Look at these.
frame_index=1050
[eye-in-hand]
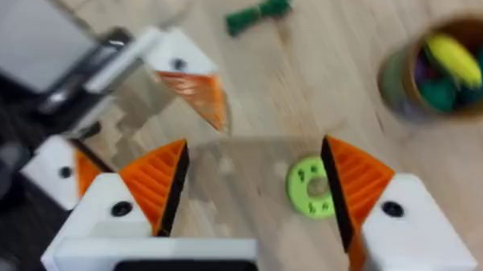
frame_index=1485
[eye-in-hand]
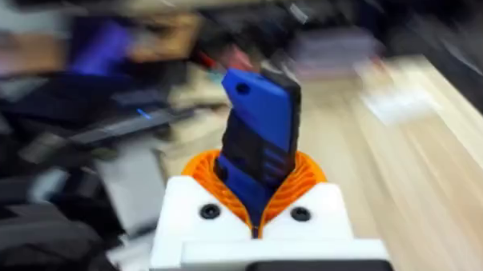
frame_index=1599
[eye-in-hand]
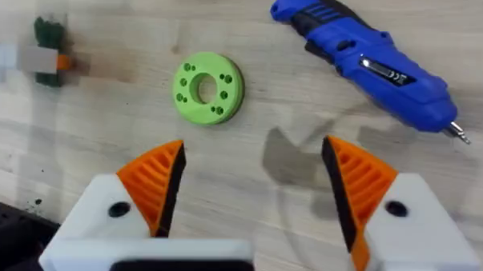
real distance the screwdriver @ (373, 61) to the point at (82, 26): 412 millimetres
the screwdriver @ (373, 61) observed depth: 267 millimetres
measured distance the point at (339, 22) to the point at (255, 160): 179 millimetres
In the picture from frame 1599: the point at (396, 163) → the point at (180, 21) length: 311 millimetres
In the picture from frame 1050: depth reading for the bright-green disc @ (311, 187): 433 millimetres
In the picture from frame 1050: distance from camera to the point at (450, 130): 445 millimetres
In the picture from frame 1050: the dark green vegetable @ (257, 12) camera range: 409 millimetres
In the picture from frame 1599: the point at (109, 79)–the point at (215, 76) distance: 182 millimetres
